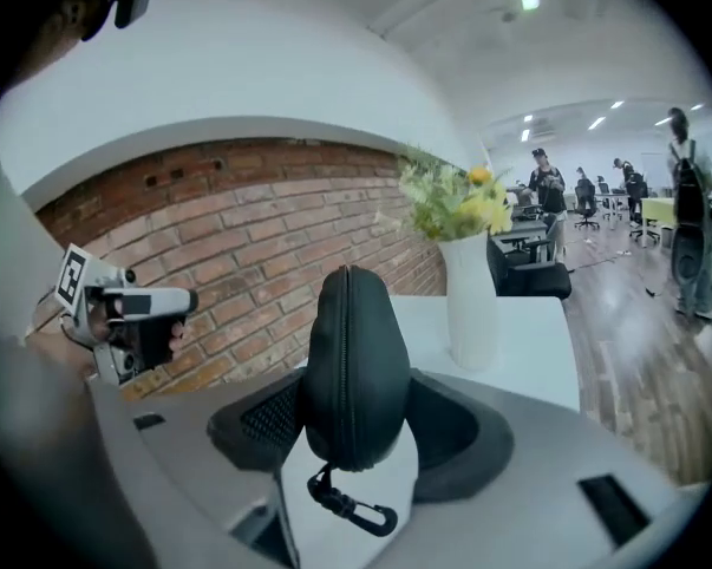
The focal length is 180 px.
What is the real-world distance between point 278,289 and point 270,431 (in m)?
0.49

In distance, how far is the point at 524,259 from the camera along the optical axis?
1104 mm

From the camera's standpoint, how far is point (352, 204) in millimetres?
711

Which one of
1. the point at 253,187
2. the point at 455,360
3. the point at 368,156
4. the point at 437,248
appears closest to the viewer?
the point at 455,360

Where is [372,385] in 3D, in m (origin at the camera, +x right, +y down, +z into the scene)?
(0.008, 0.050, 0.082)

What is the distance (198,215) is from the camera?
0.36 meters

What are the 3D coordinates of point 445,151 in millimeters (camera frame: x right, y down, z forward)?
(752, -1120, 1195)

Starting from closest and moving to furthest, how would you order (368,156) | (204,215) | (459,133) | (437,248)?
(204,215)
(368,156)
(437,248)
(459,133)

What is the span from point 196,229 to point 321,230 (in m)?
0.39

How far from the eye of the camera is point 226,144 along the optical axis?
1.260 ft

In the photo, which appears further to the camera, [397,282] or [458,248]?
[397,282]

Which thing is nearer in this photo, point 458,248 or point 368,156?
point 458,248

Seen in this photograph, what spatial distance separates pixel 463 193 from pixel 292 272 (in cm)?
49.2

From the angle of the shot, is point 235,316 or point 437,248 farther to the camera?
point 437,248

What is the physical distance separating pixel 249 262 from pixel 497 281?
142.2 centimetres

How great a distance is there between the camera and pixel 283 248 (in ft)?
1.72

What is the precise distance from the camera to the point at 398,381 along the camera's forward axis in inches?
3.53

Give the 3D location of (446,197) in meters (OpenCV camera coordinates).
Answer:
(0.123, -0.117, 0.211)

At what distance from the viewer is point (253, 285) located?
1.530ft

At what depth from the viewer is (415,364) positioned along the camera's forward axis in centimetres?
35.1

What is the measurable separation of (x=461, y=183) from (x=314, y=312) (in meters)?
0.53

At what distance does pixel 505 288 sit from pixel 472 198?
4.243 ft

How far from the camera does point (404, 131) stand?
768 millimetres
